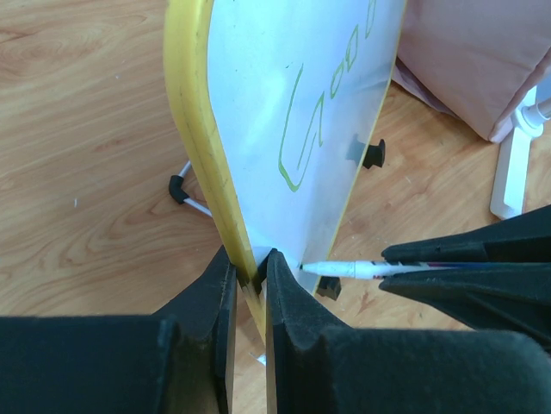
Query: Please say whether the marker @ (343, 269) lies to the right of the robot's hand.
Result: yes
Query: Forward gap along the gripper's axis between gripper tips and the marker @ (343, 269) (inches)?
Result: 1.0 in
